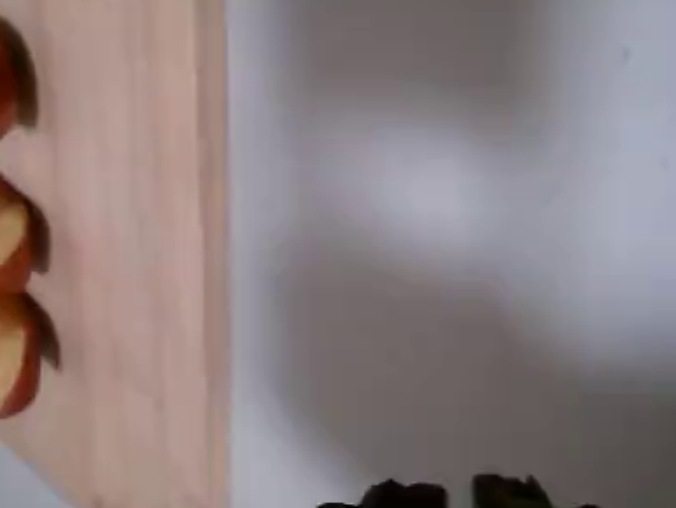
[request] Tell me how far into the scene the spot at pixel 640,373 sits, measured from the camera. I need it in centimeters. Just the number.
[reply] 8
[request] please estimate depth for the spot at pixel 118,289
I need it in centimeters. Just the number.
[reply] 14
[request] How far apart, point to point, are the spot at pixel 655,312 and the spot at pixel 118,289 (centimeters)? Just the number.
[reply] 11
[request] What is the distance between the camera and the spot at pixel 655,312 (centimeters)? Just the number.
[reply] 8
